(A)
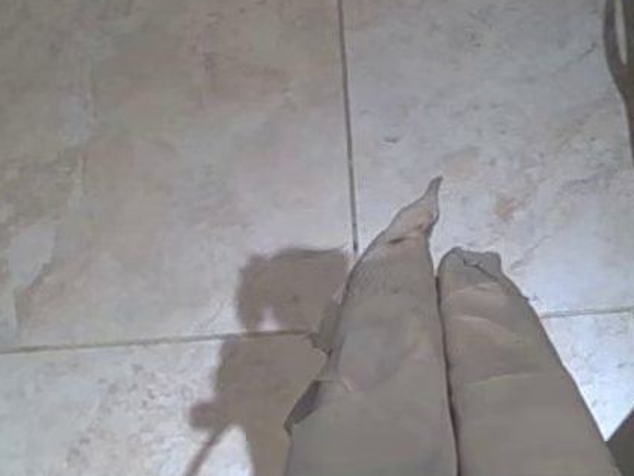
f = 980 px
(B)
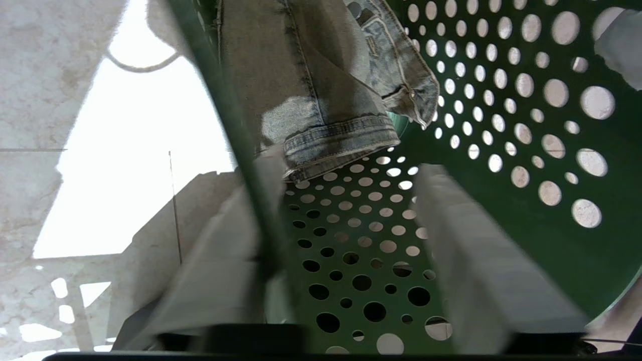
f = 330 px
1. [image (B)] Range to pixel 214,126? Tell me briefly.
Around 0.351 meters.
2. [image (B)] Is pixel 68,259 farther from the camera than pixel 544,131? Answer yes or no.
yes
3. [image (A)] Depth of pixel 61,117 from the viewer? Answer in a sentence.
It's about 0.794 meters away.
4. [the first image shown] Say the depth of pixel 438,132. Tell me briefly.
0.749 meters or so.
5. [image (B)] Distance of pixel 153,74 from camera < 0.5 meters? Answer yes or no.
yes
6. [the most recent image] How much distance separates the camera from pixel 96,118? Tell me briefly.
Maybe 0.328 meters.
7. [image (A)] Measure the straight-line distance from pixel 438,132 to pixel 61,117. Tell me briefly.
Looks like 0.295 meters.
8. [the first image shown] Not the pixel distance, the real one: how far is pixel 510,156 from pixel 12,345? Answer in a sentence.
They're about 0.405 meters apart.
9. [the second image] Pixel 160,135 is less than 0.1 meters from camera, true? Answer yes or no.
no
